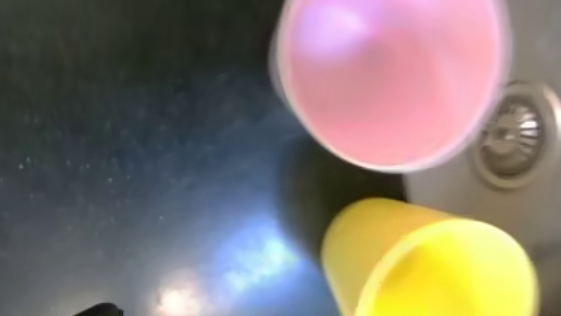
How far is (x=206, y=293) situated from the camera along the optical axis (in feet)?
0.751

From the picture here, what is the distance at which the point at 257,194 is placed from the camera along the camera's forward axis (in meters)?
0.230

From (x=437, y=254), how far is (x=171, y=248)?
0.126m

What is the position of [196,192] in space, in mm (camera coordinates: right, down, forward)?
(-38, 16, 222)

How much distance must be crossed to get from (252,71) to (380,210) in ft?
0.284

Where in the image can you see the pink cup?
[389, 48]

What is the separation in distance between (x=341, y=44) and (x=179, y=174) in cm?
9.7

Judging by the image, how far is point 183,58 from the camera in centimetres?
21.5

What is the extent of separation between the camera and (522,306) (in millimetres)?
171

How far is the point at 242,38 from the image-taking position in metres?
0.220

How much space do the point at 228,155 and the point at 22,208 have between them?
8.9 cm

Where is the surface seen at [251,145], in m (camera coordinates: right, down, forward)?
(-0.013, -0.005, 0.226)

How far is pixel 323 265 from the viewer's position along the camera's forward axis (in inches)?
9.36

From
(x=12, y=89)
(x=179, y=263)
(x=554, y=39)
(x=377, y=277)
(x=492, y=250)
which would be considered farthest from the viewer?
(x=554, y=39)

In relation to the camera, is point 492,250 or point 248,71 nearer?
point 492,250

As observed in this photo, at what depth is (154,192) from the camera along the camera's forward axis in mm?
218

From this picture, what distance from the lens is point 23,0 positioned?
7.78 inches

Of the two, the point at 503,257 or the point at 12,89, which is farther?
the point at 12,89
